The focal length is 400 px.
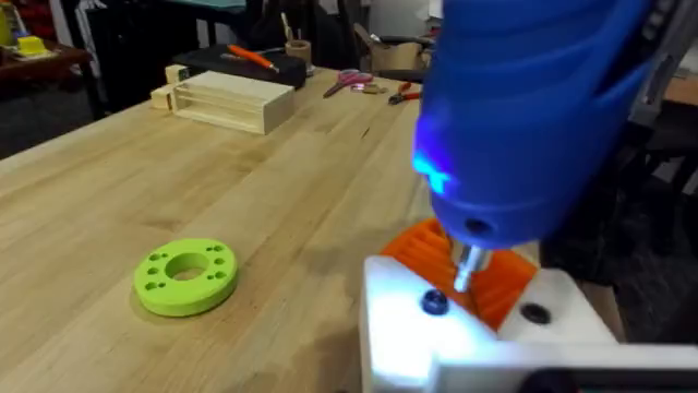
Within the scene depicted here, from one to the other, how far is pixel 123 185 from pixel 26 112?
9.236ft

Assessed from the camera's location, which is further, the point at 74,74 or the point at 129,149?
the point at 74,74

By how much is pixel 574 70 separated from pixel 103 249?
0.444 meters

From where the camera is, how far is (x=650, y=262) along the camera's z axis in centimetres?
160.8

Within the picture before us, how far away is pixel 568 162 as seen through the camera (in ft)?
0.329

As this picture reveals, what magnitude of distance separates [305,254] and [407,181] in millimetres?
212

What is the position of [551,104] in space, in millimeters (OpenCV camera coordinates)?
(47, -22, 91)

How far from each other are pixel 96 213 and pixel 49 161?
168 millimetres

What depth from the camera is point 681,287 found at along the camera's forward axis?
150.3 cm

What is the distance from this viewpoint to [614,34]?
0.084 m

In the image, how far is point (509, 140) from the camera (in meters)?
0.096

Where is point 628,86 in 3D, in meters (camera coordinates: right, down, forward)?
(0.066, -0.026, 0.092)

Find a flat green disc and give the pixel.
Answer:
(187, 276)

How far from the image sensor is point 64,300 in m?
0.349

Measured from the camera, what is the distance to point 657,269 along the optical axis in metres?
1.580

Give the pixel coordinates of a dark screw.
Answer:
(434, 304)

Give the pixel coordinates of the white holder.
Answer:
(479, 326)

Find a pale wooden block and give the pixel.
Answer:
(228, 103)

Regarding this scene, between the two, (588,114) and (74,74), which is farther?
(74,74)

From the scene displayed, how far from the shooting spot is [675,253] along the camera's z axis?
1.669m

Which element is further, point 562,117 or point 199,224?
point 199,224
